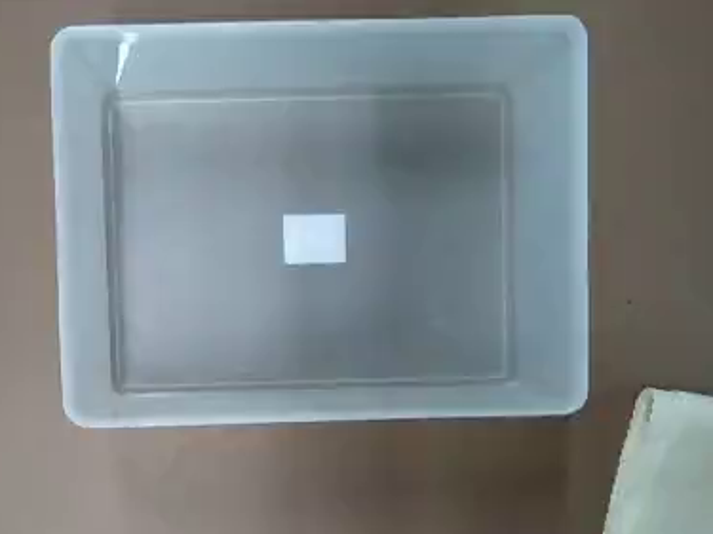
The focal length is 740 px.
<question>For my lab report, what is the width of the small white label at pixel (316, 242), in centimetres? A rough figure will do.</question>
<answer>5</answer>
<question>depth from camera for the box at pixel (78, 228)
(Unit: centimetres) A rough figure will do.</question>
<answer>47</answer>
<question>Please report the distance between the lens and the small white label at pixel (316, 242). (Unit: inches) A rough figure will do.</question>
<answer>22</answer>
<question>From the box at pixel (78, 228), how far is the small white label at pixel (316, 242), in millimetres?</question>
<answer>177</answer>
